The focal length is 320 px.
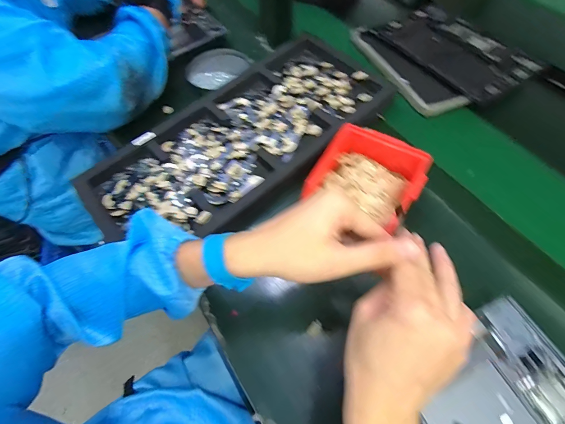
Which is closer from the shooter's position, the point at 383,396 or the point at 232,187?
the point at 383,396

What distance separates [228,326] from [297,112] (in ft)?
1.128

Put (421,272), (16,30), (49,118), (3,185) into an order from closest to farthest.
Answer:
(421,272), (16,30), (49,118), (3,185)

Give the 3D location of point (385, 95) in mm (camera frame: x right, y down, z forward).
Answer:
(167, -189, 514)

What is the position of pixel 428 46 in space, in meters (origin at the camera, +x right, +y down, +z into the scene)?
(0.277, -0.316, 0.605)

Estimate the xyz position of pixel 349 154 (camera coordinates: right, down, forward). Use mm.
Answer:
(99, -84, 469)

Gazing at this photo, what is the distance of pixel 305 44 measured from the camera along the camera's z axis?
57.7 cm

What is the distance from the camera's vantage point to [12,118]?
0.456m

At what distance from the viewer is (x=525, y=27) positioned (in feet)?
3.274

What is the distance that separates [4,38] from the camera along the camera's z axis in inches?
15.37

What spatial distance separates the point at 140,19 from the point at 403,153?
488 mm

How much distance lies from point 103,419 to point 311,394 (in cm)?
30.2

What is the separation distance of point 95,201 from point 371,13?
718 millimetres

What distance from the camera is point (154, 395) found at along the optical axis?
465 millimetres

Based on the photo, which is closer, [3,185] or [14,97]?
[14,97]

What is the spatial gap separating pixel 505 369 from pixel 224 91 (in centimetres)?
54.4

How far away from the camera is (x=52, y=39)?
1.388 ft

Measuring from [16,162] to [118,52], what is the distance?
27.4 cm

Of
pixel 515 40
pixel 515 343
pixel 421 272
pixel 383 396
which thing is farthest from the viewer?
pixel 515 40

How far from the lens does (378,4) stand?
750 mm

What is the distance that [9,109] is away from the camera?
436mm

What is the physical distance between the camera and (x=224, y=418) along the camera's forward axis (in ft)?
1.480

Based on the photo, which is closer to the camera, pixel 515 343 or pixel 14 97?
pixel 515 343
